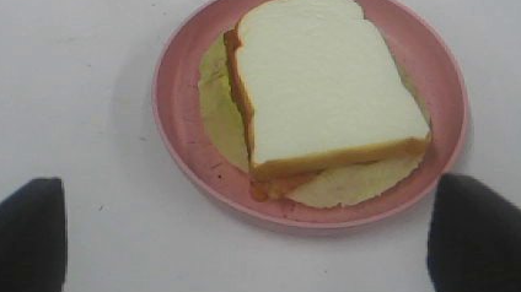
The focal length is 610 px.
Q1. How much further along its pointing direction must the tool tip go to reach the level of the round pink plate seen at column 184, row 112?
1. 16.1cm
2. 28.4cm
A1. 2

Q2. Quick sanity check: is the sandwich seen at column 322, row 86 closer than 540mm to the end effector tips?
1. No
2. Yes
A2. 2

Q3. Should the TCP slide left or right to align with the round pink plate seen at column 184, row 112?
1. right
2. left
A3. 2

